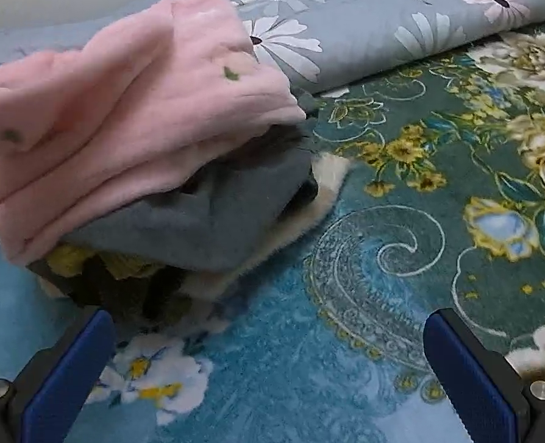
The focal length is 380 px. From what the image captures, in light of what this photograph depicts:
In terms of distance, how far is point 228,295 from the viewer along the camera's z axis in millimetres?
391

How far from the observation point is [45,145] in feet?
0.803

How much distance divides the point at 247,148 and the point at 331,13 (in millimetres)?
408

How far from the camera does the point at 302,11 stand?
24.44 inches

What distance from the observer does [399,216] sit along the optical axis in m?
0.397

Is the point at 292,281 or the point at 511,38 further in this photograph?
the point at 511,38

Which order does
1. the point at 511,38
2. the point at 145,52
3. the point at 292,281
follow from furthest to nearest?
the point at 511,38 > the point at 292,281 > the point at 145,52

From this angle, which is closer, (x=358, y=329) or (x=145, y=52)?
(x=145, y=52)

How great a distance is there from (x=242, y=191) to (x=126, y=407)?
25.2 cm

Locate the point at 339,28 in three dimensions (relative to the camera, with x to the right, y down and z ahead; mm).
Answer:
(112, -316, 557)

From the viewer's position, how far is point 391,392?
29.0 centimetres

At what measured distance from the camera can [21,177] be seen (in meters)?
0.252

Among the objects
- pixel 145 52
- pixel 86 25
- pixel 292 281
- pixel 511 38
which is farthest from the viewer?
pixel 86 25

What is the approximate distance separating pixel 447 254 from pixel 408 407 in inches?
6.23

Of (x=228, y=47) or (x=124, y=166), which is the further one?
(x=228, y=47)

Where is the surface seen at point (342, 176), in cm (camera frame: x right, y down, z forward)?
(8.3, -5.2, 43.3)

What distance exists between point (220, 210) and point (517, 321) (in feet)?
0.961

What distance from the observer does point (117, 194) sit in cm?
26.4

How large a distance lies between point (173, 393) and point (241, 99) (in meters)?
0.282

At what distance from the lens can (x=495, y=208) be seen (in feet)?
1.199

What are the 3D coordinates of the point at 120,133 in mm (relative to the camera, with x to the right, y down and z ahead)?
(-111, -64, 254)

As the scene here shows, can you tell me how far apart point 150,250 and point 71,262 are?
0.081 meters

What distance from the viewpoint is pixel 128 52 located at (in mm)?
242
